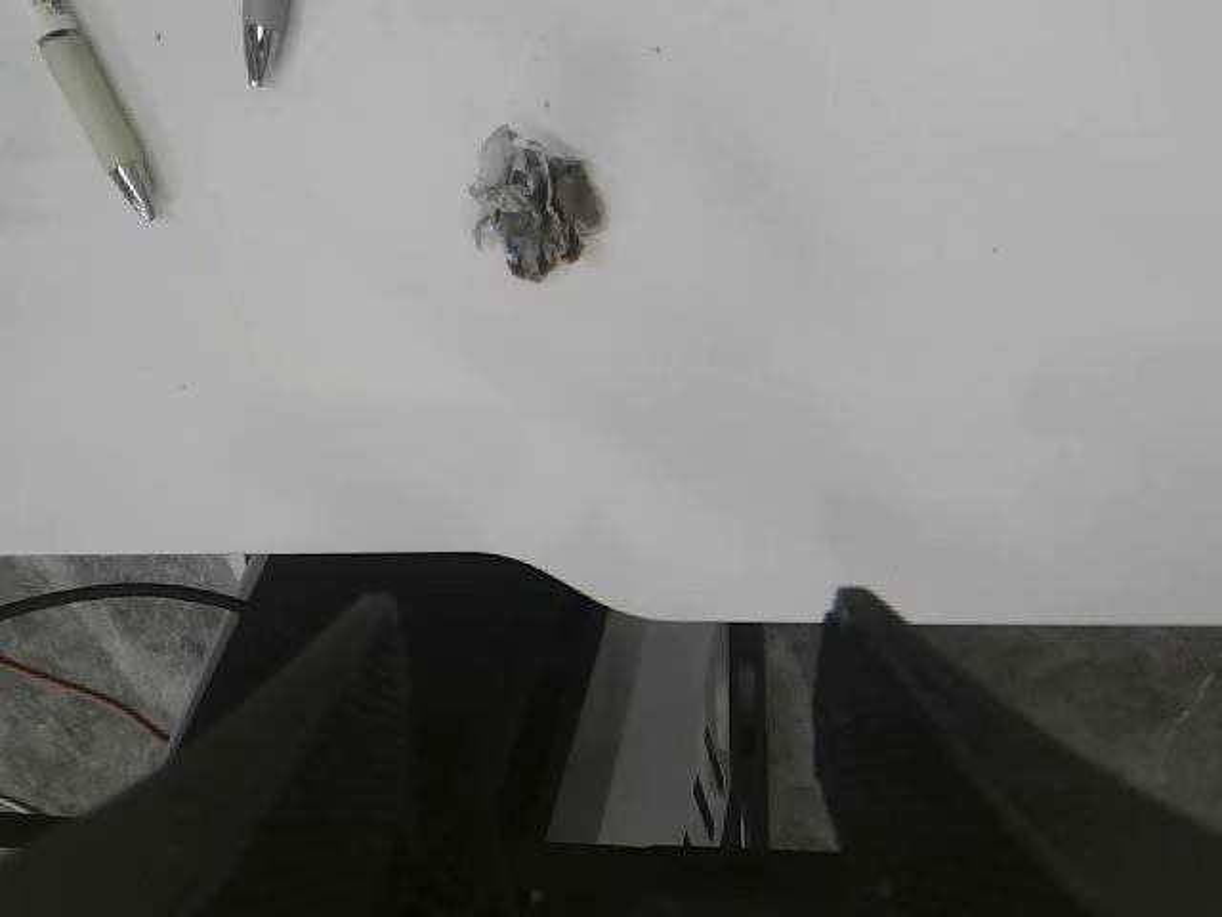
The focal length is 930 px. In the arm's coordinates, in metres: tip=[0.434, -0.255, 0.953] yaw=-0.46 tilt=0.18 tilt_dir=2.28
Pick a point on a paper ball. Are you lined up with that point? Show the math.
Paper ball: pixel (531, 201)
Spot straight below the gripper: (688, 315)
Error right in the picture ≈ -0.041 m
Error up in the picture ≈ 0.034 m
Picture right, in the arm's axes = (cos(yaw), sin(yaw)) = (cos(-0.46), sin(-0.46)) = (0.896, -0.444)
Picture up, in the arm's axes = (-sin(yaw), cos(yaw)) = (0.444, 0.896)
Move = error right × picture right + error up × picture up = -0.041 × (0.896, -0.444) + 0.034 × (0.444, 0.896) = (-0.022, 0.049) m
Target = tip + move = (0.434, -0.255) + (-0.022, 0.049) = (0.412, -0.206) m
Length of the move = √((-0.022)² + 0.049²) = 0.054 m
Lined up (within 0.02 m)? 0.054 ≥ 0.02, so no
